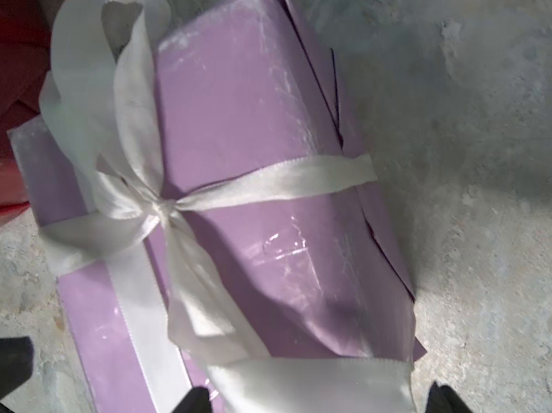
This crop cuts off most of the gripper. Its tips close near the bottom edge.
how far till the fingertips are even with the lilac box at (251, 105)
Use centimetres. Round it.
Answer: 6
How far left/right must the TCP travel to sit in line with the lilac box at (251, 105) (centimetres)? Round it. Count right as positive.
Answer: -2
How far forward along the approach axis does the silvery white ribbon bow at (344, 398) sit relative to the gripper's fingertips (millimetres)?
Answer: 14
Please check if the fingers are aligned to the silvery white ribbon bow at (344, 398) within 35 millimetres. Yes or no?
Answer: Yes.
